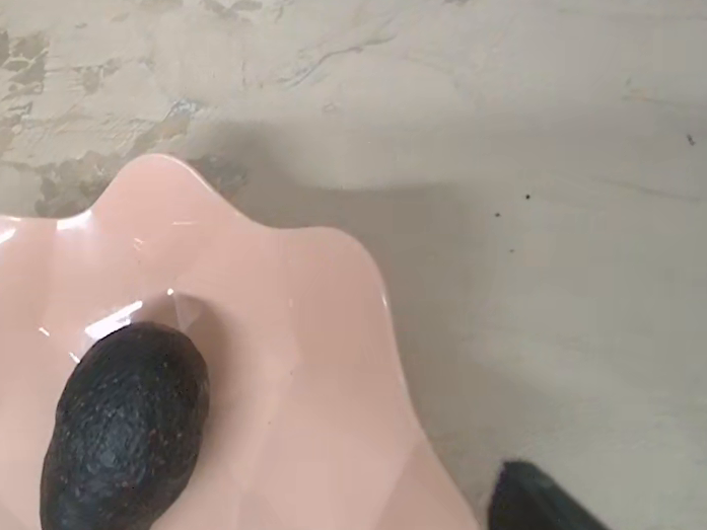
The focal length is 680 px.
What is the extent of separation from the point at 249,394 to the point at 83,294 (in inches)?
3.41

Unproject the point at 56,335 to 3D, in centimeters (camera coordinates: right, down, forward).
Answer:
(-13.9, 3.4, 31.1)

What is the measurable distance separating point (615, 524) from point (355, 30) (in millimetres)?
240

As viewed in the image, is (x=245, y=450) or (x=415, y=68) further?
(x=415, y=68)

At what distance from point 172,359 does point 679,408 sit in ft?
0.598

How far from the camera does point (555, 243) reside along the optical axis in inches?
12.98

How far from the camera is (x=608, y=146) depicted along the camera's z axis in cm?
34.5

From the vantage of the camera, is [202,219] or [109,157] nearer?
[202,219]

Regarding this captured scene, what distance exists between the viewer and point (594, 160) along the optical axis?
34.3 centimetres

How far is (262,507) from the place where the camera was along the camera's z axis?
28.9 cm

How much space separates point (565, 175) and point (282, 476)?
174mm

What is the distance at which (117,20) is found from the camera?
421 mm

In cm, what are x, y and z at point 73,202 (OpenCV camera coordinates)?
(-15.8, -3.0, 36.8)

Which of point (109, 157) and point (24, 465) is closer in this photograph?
point (24, 465)

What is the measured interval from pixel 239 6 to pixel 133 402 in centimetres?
25.3

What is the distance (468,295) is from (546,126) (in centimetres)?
8.8

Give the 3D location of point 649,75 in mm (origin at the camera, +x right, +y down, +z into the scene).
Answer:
(131, -85, 357)

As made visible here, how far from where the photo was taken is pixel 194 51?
0.401 metres

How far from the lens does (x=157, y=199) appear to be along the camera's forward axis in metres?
0.292

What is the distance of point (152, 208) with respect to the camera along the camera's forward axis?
0.964 ft

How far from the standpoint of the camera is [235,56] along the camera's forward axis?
394mm
